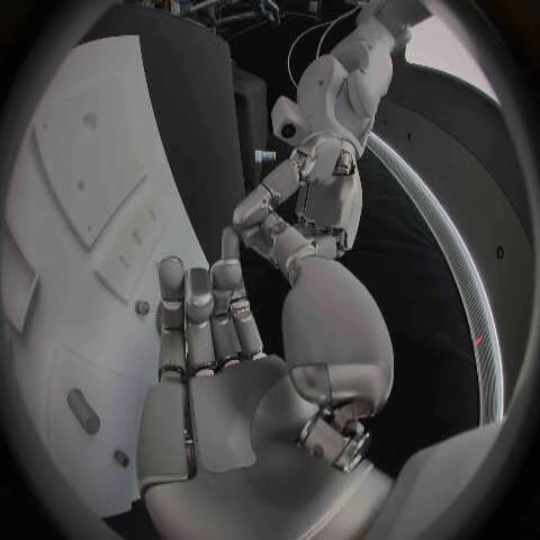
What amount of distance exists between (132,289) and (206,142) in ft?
1.03

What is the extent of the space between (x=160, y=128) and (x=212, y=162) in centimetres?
19.5

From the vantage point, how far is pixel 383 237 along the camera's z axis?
36.47 inches

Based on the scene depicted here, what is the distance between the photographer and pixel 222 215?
44.5cm

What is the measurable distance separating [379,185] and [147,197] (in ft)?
6.23

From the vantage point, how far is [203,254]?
324mm

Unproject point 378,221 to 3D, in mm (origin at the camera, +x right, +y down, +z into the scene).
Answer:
(911, -317, 1010)

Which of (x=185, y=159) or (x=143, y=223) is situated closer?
(x=143, y=223)

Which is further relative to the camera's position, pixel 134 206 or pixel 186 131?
pixel 186 131

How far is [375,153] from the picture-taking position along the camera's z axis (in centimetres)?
170.1

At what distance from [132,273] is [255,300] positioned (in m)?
0.70

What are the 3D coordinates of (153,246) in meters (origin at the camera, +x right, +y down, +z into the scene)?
(-0.149, -0.024, 0.168)

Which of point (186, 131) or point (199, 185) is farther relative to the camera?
point (199, 185)

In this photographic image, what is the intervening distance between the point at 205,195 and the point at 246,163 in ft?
2.29

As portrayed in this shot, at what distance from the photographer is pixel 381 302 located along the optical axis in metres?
0.71

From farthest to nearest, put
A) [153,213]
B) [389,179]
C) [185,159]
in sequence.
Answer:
[389,179], [185,159], [153,213]

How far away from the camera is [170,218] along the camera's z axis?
20.6 cm

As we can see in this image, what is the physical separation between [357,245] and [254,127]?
918mm

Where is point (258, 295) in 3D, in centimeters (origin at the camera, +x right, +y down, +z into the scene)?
(-4.2, 11.1, 82.4)

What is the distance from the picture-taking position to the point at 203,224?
330mm

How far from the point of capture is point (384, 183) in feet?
4.25

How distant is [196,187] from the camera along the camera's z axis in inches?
11.26

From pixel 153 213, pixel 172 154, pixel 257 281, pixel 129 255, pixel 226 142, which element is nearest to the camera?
pixel 129 255
